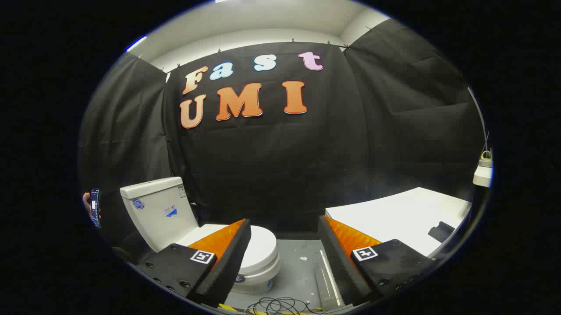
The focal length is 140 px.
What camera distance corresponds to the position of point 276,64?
3.297 feet

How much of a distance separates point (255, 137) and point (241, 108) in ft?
1.052

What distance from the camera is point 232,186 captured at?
1237 mm

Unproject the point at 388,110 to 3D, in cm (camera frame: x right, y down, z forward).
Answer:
(89.8, -49.0, 89.3)

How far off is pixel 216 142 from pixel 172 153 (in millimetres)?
604

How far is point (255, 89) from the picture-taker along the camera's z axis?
3.444 ft

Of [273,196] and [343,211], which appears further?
[273,196]

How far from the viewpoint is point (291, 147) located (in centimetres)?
113.5

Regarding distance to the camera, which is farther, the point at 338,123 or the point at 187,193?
the point at 187,193

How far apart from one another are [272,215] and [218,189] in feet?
2.003

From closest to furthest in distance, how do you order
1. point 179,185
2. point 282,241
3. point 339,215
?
point 339,215 → point 179,185 → point 282,241

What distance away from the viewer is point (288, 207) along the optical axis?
122.0cm

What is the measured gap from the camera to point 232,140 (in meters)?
1.164

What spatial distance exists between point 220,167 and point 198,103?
2.484 ft

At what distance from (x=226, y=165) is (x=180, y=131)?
718 mm

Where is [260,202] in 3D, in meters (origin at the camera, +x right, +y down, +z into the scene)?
(-0.221, 0.455, 1.235)

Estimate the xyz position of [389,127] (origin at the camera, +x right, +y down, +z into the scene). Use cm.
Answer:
(90.3, -32.3, 92.7)

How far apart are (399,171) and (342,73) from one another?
1.152 m

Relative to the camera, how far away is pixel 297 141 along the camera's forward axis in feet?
3.684

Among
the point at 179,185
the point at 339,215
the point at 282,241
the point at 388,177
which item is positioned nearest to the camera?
the point at 339,215

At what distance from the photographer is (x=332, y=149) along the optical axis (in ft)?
3.634

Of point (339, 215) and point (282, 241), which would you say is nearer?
point (339, 215)

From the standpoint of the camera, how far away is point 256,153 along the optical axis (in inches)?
45.98
